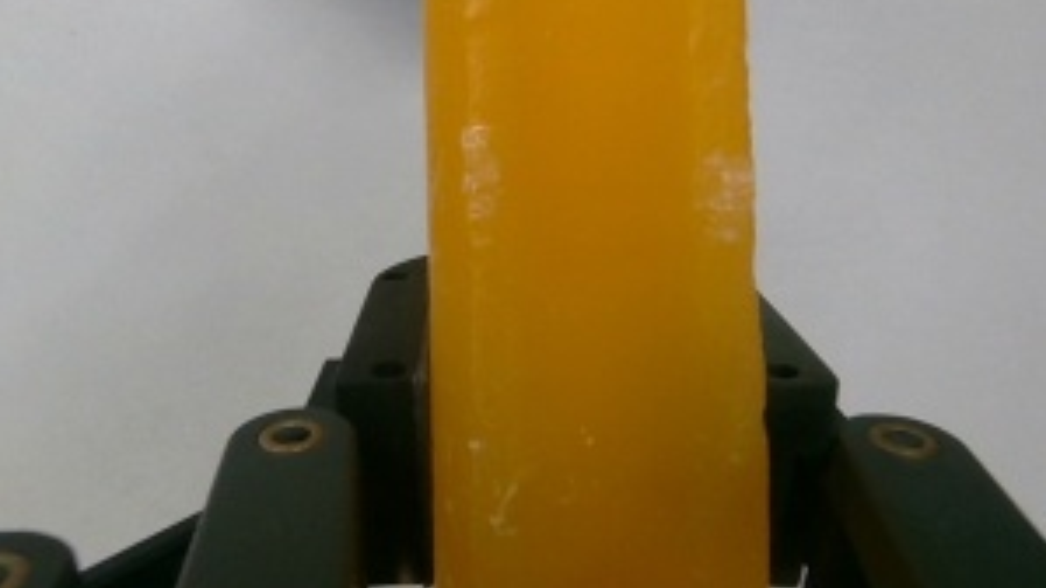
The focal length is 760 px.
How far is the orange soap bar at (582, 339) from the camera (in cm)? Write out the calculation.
True size ≈ 3.3 cm
Endpoints: (430, 342), (756, 336)
Apparent size = √((756 − 430)² + (342 − 336)²) = 326 px
Depth = focal length × true size / apparent size = 760 × 3.3 / 326 = 7.7 cm
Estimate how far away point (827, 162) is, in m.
0.23
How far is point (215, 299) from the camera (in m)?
0.22
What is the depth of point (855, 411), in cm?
20.8
